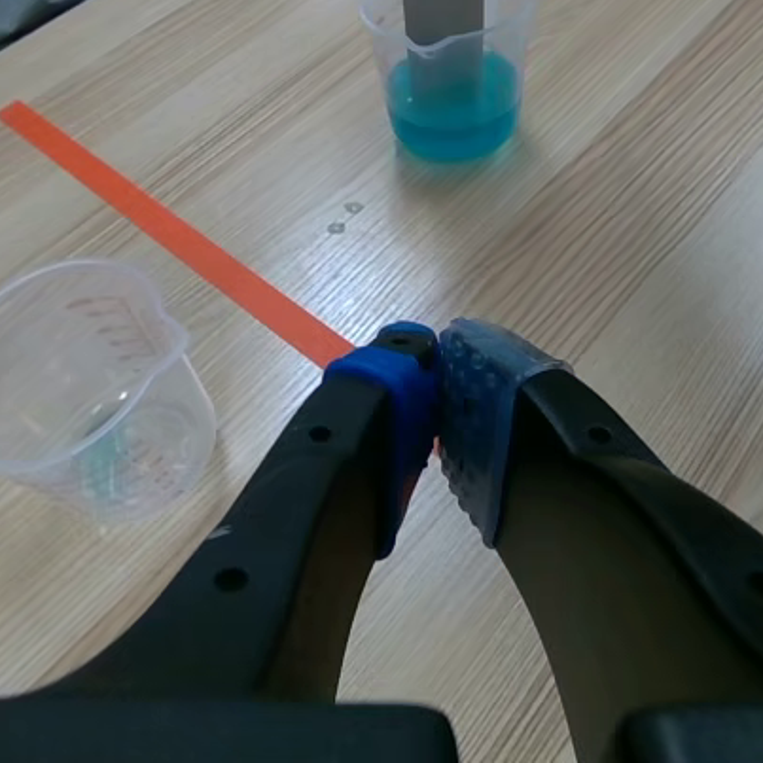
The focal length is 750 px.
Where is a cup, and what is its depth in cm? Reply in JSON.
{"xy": [455, 89], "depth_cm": 38.8}
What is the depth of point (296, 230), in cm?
42.1
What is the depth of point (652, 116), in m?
0.448
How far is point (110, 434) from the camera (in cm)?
26.0
